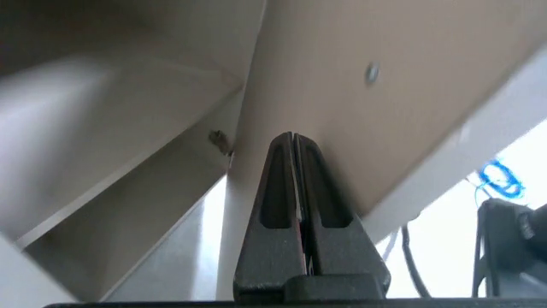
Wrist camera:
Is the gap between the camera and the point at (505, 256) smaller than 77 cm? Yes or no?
yes
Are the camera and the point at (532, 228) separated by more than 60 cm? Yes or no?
no
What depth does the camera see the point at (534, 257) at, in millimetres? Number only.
337
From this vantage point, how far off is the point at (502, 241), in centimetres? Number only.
35.1
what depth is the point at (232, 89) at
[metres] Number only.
0.515
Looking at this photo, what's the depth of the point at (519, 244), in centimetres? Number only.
34.6
